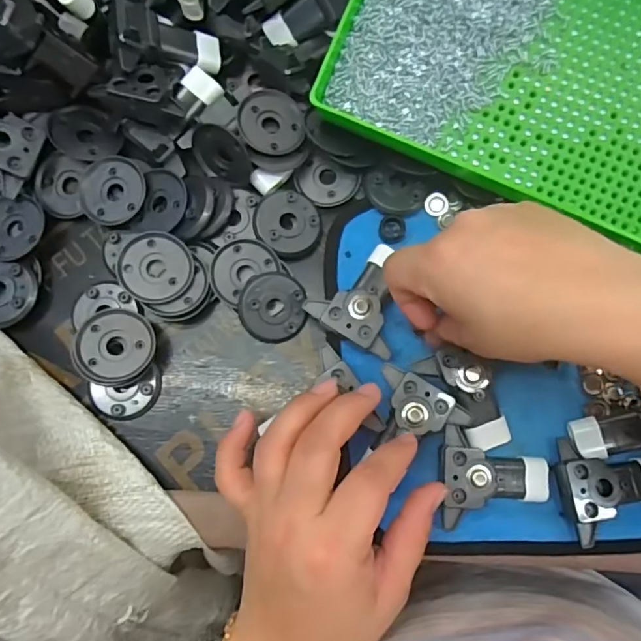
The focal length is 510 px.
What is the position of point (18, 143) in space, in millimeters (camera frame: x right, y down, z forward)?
(-181, -106, 312)

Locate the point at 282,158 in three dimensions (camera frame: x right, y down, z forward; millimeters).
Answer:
(-24, -101, 319)

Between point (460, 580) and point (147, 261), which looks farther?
point (460, 580)

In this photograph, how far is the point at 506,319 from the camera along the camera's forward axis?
0.701 ft

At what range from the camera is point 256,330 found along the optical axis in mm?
307

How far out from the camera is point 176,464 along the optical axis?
0.306 meters

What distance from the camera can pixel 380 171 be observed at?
31.8 cm

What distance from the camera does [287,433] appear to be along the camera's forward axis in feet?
0.780

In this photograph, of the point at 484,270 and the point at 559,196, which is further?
the point at 559,196

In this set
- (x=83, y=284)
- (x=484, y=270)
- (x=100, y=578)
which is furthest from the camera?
(x=83, y=284)

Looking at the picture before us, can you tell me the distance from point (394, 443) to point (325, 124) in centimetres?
19.7

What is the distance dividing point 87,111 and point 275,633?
31.7 centimetres

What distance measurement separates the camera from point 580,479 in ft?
0.897

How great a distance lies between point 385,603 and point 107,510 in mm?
163

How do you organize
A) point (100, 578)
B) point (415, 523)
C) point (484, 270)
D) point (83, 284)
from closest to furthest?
point (484, 270), point (415, 523), point (100, 578), point (83, 284)

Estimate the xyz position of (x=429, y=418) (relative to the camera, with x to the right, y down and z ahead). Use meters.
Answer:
(0.061, 0.055, 0.279)

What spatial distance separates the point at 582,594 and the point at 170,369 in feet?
1.037

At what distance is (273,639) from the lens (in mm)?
227

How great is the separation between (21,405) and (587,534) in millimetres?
327

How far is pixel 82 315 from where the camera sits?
0.316m

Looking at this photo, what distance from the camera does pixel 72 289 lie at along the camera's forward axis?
0.325 metres

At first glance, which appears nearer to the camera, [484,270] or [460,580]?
[484,270]

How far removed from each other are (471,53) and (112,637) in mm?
411
